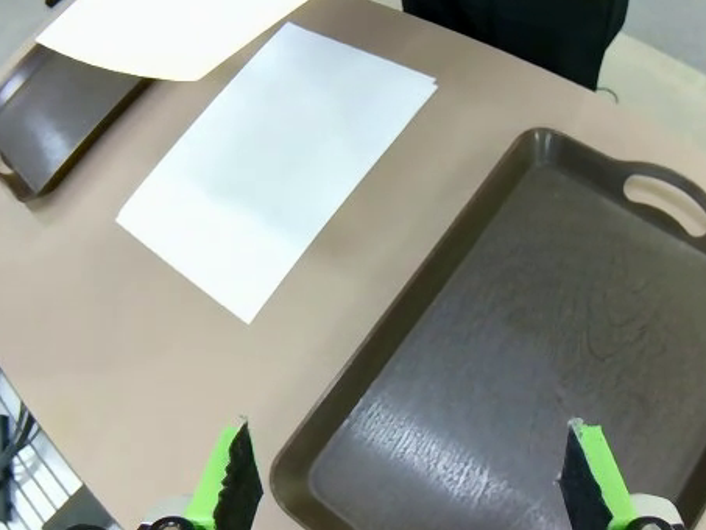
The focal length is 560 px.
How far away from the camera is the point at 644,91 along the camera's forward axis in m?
1.513

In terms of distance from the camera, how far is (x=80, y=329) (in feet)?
1.728

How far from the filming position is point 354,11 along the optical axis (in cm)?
62.2

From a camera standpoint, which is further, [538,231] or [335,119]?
[335,119]

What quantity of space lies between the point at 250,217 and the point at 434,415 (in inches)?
9.99

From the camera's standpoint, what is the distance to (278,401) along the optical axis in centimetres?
45.4

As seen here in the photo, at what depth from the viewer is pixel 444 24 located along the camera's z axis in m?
0.761

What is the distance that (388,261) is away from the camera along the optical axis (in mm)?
482

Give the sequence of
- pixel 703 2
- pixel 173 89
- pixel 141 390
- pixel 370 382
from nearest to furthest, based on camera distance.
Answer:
pixel 370 382, pixel 141 390, pixel 173 89, pixel 703 2

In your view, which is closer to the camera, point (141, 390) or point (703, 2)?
point (141, 390)

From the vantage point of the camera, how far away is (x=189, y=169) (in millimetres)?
574

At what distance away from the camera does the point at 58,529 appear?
22.69 inches

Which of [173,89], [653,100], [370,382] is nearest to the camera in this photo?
[370,382]

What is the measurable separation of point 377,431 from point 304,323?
11.2cm

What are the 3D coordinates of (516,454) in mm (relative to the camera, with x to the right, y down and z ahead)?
(120, 142, 390)

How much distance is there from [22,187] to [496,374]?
58.7cm

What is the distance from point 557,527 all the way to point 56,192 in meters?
0.629

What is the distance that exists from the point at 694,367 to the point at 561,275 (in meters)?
0.134

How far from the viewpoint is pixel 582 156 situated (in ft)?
1.510

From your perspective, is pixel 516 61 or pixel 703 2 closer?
pixel 516 61

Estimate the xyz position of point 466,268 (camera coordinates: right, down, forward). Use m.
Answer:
(0.094, 0.003, 0.459)

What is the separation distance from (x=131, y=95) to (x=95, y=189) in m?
0.122

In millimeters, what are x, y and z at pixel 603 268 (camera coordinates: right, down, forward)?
(206, 3, 432)
